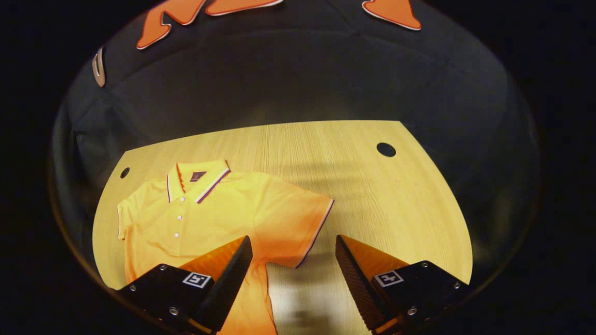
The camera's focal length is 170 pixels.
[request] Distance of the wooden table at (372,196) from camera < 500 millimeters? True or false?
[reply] true
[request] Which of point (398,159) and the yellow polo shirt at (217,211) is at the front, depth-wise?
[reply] The yellow polo shirt at (217,211) is nearer the lens.
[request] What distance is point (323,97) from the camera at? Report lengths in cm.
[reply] Roughly 38.6 centimeters.
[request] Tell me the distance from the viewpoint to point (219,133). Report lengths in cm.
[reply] Roughly 44.7 centimeters from the viewpoint.
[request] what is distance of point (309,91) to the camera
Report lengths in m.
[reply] I'd estimate 0.367 meters.
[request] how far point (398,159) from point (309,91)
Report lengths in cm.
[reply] Around 28.6 centimeters.
